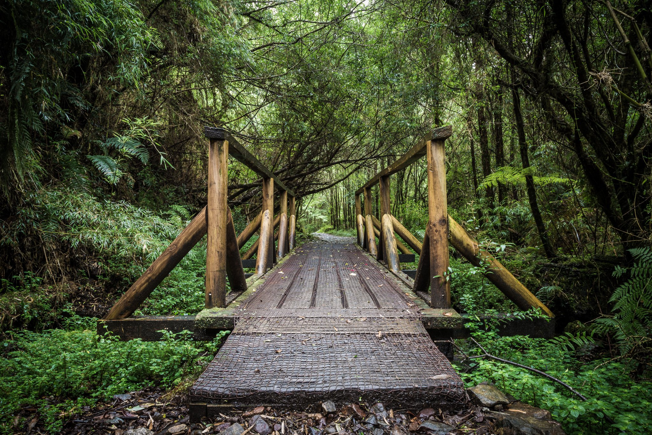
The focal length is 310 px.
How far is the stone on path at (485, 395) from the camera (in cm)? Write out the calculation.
Edge pixels: (467, 394), (509, 400)
Real span ≈ 21.2 cm
Span in pixels = sqrt((509 - 467)^2 + (400 - 394)^2) = 42 px
Depth = focal length * real span / span in pixels = 310 * 21.2 / 42 = 156.5 cm
